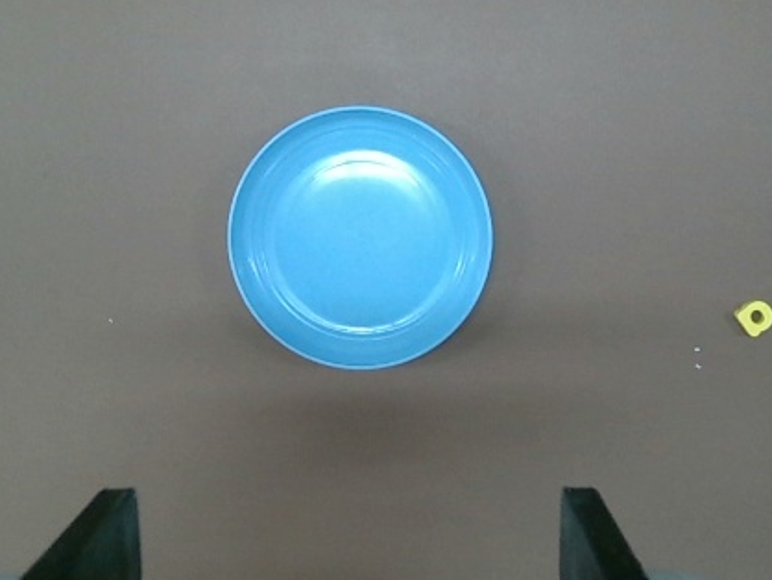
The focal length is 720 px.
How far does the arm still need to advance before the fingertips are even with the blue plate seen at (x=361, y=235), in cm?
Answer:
Approx. 39.1 cm.
